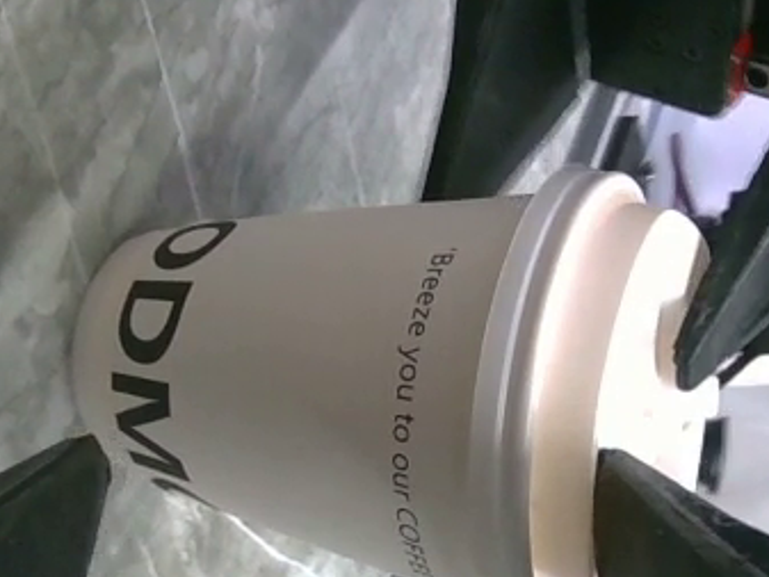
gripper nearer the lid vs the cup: cup
